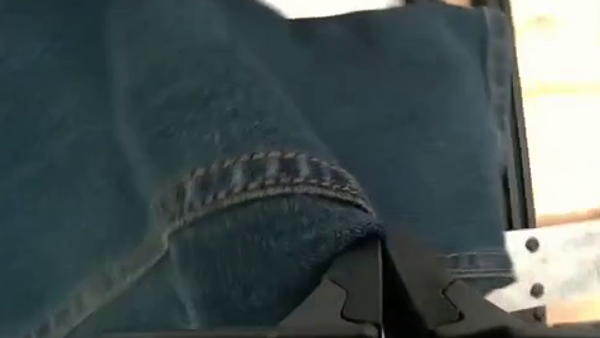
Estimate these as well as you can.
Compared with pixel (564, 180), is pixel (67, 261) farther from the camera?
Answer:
No.
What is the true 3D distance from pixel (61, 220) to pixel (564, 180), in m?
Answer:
0.323
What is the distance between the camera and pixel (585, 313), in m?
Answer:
0.270
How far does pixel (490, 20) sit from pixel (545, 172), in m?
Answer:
0.118
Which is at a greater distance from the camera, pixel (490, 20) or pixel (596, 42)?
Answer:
pixel (596, 42)
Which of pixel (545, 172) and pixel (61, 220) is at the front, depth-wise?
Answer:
pixel (61, 220)
